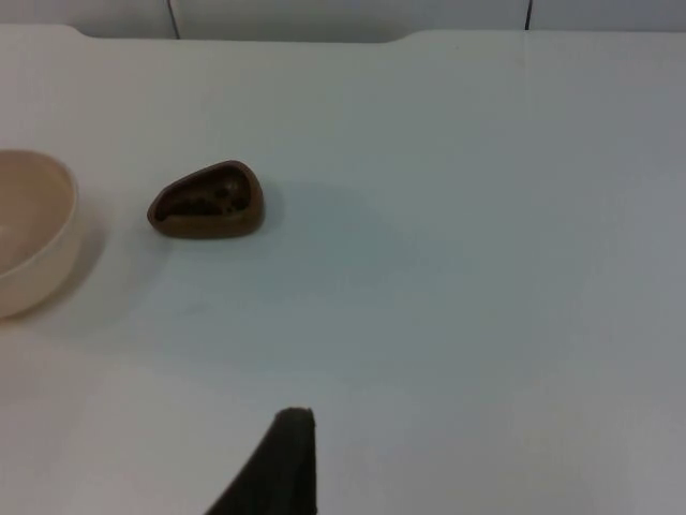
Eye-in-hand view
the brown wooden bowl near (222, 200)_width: 6 cm
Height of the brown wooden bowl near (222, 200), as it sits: 4 cm
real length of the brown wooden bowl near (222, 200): 9 cm
